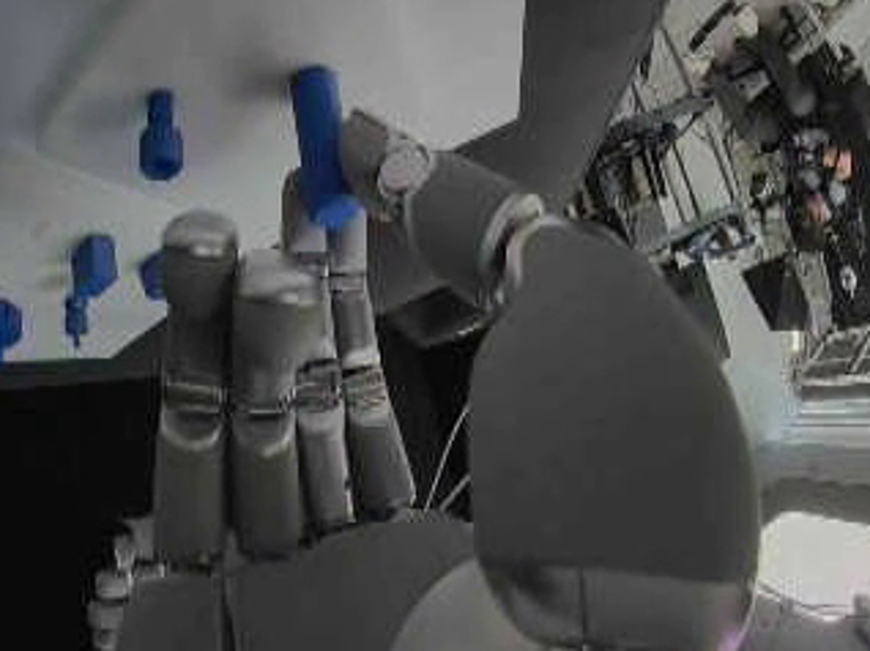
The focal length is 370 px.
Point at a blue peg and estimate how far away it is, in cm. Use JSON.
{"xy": [318, 138], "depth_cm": 10.7}
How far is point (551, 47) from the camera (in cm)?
16.0
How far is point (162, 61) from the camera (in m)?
0.081
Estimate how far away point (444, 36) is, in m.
0.127
